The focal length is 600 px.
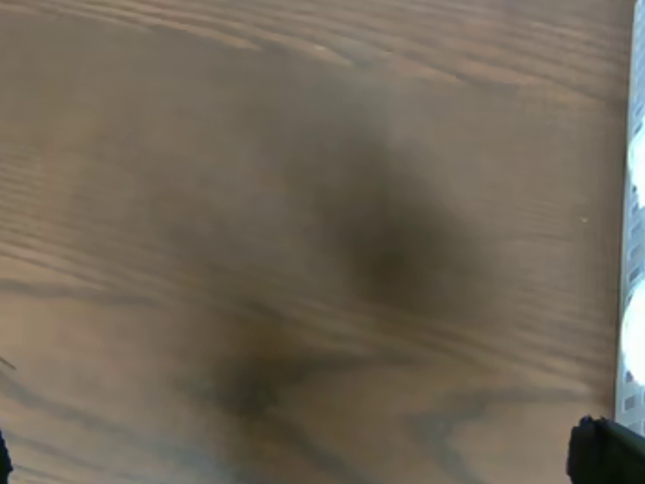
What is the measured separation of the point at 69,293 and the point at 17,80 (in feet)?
0.514

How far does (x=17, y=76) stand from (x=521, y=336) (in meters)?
0.344

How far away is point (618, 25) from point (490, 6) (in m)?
0.084

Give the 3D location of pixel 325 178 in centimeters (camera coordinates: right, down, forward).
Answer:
(0.1, -3.7, 35.2)

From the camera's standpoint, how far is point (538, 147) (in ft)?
1.200

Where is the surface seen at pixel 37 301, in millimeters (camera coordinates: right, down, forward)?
(-154, 32, 315)

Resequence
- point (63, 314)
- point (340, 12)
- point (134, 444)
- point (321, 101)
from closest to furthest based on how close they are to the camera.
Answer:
point (134, 444) → point (63, 314) → point (321, 101) → point (340, 12)

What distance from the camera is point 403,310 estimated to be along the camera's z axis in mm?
321

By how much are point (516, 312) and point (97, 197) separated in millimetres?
241

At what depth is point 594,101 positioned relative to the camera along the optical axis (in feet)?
1.252

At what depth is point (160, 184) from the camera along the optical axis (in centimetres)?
34.7

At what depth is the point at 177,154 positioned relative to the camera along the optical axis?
35.5 cm

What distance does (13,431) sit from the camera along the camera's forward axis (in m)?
0.288

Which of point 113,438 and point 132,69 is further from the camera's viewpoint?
point 132,69

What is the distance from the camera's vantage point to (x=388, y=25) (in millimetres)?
403

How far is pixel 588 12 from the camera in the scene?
1.351ft

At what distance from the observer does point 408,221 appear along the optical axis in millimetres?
342

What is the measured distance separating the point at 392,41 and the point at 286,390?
0.235 meters

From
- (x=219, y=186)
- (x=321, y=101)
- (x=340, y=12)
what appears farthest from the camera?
(x=340, y=12)

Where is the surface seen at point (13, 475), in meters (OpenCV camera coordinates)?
(-0.149, 0.113, 0.280)

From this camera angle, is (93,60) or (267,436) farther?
(93,60)

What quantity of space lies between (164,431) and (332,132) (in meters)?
0.194

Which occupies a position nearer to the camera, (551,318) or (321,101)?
(551,318)
